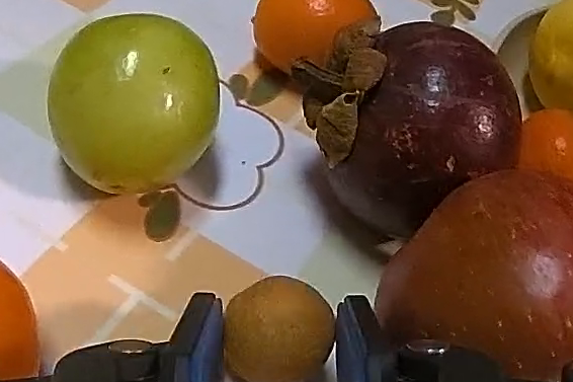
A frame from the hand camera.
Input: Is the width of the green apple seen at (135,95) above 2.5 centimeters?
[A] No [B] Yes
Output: B
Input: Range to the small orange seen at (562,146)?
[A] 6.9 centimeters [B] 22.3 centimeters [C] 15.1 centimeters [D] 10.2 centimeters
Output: B
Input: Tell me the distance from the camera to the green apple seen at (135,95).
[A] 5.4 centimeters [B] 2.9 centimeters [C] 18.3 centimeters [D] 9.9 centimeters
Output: C
